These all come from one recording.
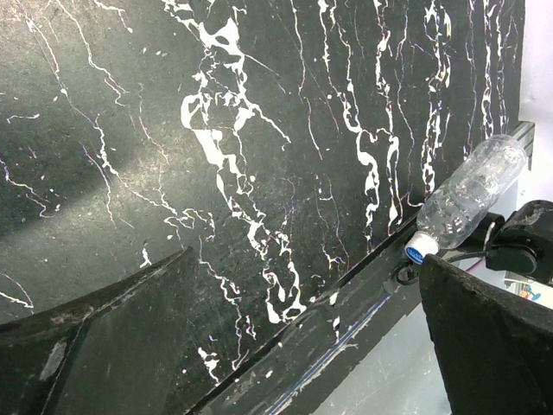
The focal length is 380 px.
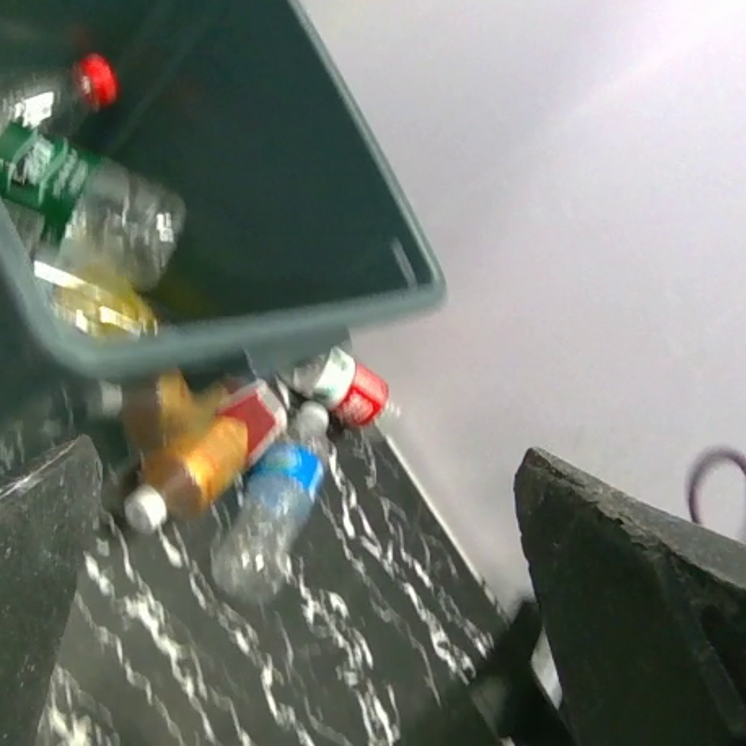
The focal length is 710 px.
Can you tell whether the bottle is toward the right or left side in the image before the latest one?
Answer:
Right.
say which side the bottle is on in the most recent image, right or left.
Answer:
Left.
